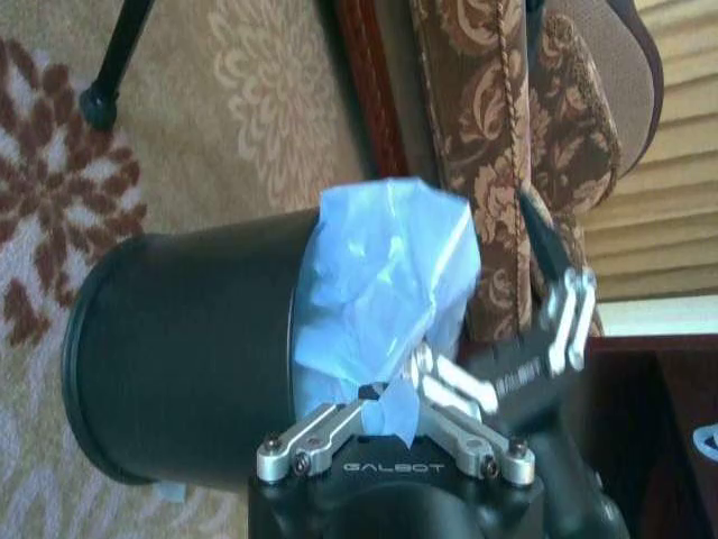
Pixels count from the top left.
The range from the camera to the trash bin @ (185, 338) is 31.3 cm.
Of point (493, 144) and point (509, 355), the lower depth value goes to point (509, 355).
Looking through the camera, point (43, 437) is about 33.6 cm away.
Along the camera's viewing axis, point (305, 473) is 13.0 cm out.
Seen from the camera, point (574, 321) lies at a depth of 24.8 cm.
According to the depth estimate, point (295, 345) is 28.7 cm from the camera.
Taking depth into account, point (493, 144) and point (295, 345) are 70.9 cm apart.
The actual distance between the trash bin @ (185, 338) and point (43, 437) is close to 16.3 cm.
